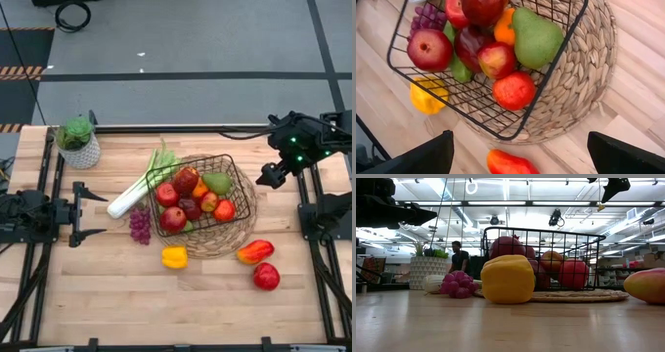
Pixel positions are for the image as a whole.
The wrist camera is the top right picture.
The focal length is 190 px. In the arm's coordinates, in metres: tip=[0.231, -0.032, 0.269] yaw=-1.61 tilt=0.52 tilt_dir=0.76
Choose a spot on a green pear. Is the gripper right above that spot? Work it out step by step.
Green pear: at (537, 36)
Where the gripper would land: (566, 115)
Error right in the picture ≈ -0.032 m
Error up in the picture ≈ 0.119 m
Picture right, in the arm's axes = (cos(yaw), sin(yaw)) = (cos(-1.61), sin(-1.61)) = (-0.039, -0.999)
Picture up, in the arm's axes = (-sin(yaw), cos(yaw)) = (0.999, -0.039)
Move = error right × picture right + error up × picture up = -0.032 × (-0.039, -0.999) + 0.119 × (0.999, -0.039) = (0.120, 0.027) m
Target = tip + move = (0.231, -0.032) + (0.120, 0.027) = (0.351, -0.005) m
Length of the move = √(0.120² + 0.027²) = 0.123 m
Lined up (within 0.02 m)? 0.123 ≥ 0.02, so no
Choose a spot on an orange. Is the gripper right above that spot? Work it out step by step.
Orange: at (506, 31)
Where the gripper would land: (566, 115)
Error right in the picture ≈ -0.097 m
Error up in the picture ≈ 0.149 m
Picture right, in the arm's axes = (cos(yaw), sin(yaw)) = (cos(-1.61), sin(-1.61)) = (-0.039, -0.999)
Picture up, in the arm's axes = (-sin(yaw), cos(yaw)) = (0.999, -0.039)
Move = error right × picture right + error up × picture up = -0.097 × (-0.039, -0.999) + 0.149 × (0.999, -0.039) = (0.153, 0.091) m
Target = tip + move = (0.231, -0.032) + (0.153, 0.091) = (0.384, 0.059) m
Length of the move = √(0.153² + 0.091²) = 0.178 m
Lined up (within 0.02 m)? 0.178 ≥ 0.02, so no
